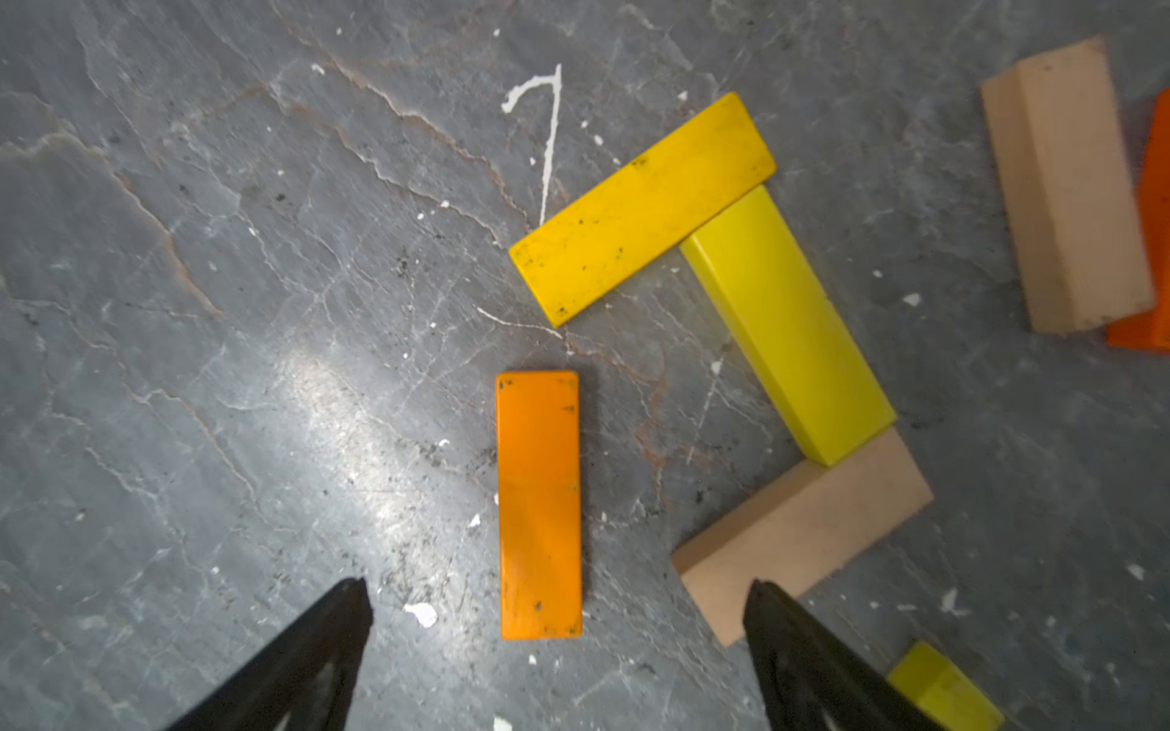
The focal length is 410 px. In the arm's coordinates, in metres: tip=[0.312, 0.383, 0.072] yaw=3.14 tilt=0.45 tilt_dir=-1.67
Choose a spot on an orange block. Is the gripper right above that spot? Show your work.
Orange block: at (537, 507)
Where the gripper would land: (560, 524)
Error right in the image ≈ -0.008 m
Error up in the image ≈ 0.005 m
Image right, in the arm's axes = (cos(yaw), sin(yaw)) = (cos(3.14), sin(3.14)) = (-1.000, 0.002)
Image up, in the arm's axes = (-sin(yaw), cos(yaw)) = (-0.002, -1.000)
Move = error right · image right + error up · image up = -0.008 · (-1.000, 0.002) + 0.005 · (-0.002, -1.000) = (0.008, -0.005) m
Target = tip + move = (0.312, 0.383) + (0.008, -0.005) = (0.320, 0.378) m
Distance to move = √(0.008² + (-0.005)²) = 0.009 m
Lined up (within 0.02 m)? 0.009 < 0.02, so yes
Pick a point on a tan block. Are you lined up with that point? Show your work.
Tan block: at (804, 532)
Where the gripper would land: (560, 524)
Error right in the image ≈ 0.084 m
Error up in the image ≈ -0.003 m
Image right, in the arm's axes = (cos(yaw), sin(yaw)) = (cos(3.14), sin(3.14)) = (-1.000, 0.002)
Image up, in the arm's axes = (-sin(yaw), cos(yaw)) = (-0.002, -1.000)
Move = error right · image right + error up · image up = 0.084 · (-1.000, 0.002) + (-0.003) · (-0.002, -1.000) = (-0.084, 0.003) m
Target = tip + move = (0.312, 0.383) + (-0.084, 0.003) = (0.228, 0.386) m
Distance to move = √((-0.084)² + 0.003²) = 0.084 m
Lined up (within 0.02 m)? 0.084 ≥ 0.02, so no
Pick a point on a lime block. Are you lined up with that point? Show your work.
Lime block: at (785, 329)
Where the gripper would land: (560, 524)
Error right in the image ≈ 0.075 m
Error up in the image ≈ 0.062 m
Image right, in the arm's axes = (cos(yaw), sin(yaw)) = (cos(3.14), sin(3.14)) = (-1.000, 0.002)
Image up, in the arm's axes = (-sin(yaw), cos(yaw)) = (-0.002, -1.000)
Move = error right · image right + error up · image up = 0.075 · (-1.000, 0.002) + 0.062 · (-0.002, -1.000) = (-0.075, -0.062) m
Target = tip + move = (0.312, 0.383) + (-0.075, -0.062) = (0.237, 0.321) m
Distance to move = √((-0.075)² + (-0.062)²) = 0.097 m
Lined up (within 0.02 m)? 0.097 ≥ 0.02, so no
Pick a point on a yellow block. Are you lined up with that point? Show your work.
Yellow block: at (640, 209)
Where the gripper would land: (560, 524)
Error right in the image ≈ 0.026 m
Error up in the image ≈ 0.098 m
Image right, in the arm's axes = (cos(yaw), sin(yaw)) = (cos(3.14), sin(3.14)) = (-1.000, 0.002)
Image up, in the arm's axes = (-sin(yaw), cos(yaw)) = (-0.002, -1.000)
Move = error right · image right + error up · image up = 0.026 · (-1.000, 0.002) + 0.098 · (-0.002, -1.000) = (-0.026, -0.098) m
Target = tip + move = (0.312, 0.383) + (-0.026, -0.098) = (0.286, 0.285) m
Distance to move = √((-0.026)² + (-0.098)²) = 0.101 m
Lined up (within 0.02 m)? 0.101 ≥ 0.02, so no
